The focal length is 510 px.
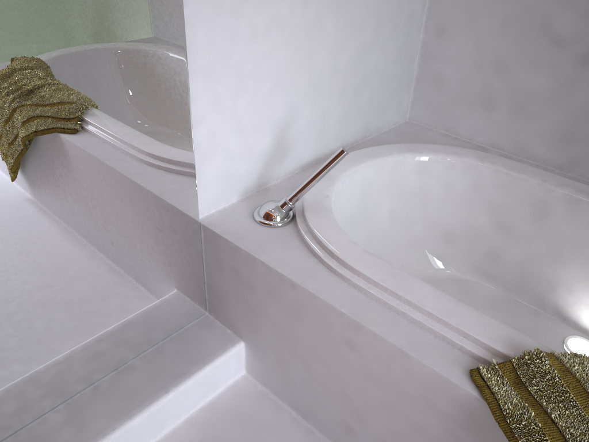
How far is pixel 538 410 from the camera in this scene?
88 cm

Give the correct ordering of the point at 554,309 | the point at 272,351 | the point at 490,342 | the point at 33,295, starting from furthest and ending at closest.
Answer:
1. the point at 554,309
2. the point at 272,351
3. the point at 33,295
4. the point at 490,342

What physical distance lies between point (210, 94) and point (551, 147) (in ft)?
3.77

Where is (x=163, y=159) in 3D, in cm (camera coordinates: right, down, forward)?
(-30, -14, 118)

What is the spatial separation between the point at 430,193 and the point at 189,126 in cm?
91

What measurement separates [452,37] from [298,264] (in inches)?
42.2

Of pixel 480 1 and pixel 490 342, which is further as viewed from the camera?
pixel 480 1

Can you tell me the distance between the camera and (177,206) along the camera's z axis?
127 cm

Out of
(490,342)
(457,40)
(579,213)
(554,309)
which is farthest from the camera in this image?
(457,40)

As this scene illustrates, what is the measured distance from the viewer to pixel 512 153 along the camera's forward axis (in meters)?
1.78

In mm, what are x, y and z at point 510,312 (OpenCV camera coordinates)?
(705, 300, 1666)

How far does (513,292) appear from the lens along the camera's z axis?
1723 mm

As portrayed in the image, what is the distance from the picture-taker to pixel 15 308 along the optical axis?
105 centimetres

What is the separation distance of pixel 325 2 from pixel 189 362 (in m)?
1.05

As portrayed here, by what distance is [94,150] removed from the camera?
104cm

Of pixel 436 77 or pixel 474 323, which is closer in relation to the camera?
pixel 474 323

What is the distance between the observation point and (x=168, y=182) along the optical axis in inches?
47.8

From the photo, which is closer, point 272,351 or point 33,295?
point 33,295

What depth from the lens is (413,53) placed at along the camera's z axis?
1.86 m

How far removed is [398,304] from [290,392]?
1.51 feet

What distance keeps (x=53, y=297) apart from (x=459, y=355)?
2.81 feet

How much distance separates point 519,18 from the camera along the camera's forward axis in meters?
1.60

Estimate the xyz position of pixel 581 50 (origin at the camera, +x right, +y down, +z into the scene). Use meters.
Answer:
(0.86, -0.51, 1.52)
